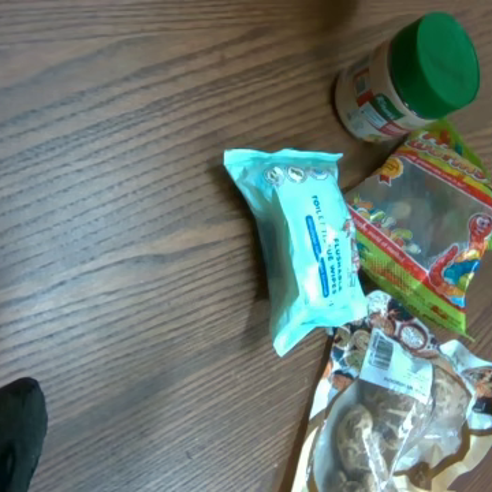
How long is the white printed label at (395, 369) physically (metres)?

0.047

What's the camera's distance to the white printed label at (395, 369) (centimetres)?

30.2

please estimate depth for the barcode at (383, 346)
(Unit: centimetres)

31.1

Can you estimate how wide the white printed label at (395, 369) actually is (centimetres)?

2.8

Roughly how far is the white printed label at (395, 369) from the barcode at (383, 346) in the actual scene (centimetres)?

1.8

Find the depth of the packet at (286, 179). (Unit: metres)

0.264

